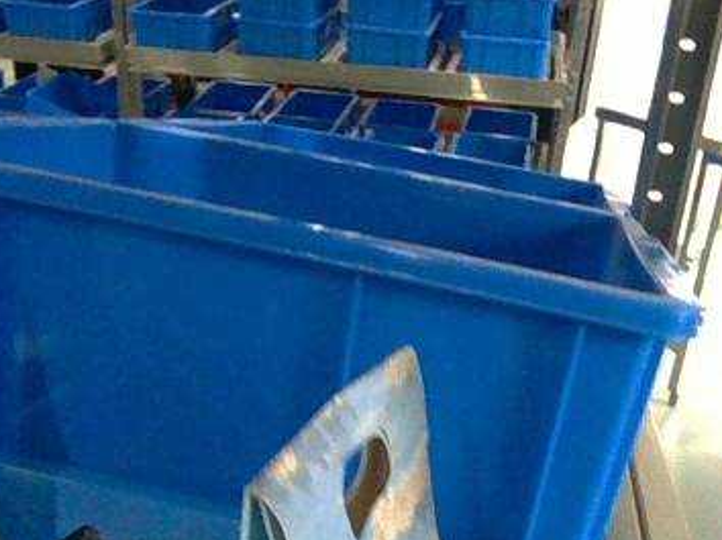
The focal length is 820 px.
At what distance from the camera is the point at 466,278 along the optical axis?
0.346 meters

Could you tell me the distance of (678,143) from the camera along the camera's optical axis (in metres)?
0.787

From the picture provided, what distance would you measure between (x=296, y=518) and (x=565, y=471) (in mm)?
226

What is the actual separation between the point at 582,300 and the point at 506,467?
8.5 centimetres

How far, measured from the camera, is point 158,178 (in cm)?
77.1

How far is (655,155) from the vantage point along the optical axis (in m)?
0.797

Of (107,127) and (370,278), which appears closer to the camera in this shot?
(370,278)

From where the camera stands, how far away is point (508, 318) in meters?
0.350

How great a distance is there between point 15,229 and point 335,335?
0.164 metres

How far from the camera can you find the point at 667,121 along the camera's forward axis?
78.6 centimetres

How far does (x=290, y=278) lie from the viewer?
369 mm

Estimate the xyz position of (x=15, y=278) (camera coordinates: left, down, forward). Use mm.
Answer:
(169, 5, 407)

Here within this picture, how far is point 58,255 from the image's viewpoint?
39.8cm

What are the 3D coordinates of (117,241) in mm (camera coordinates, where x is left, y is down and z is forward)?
(113, -13, 388)

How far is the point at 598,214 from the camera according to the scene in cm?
68.6

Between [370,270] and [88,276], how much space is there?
0.459 ft

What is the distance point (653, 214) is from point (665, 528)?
1.405 ft

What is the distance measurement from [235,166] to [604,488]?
0.491 m

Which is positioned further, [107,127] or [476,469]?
[107,127]

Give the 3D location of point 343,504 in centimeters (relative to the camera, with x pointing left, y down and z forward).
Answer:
(0.4, 5.6, 19.2)
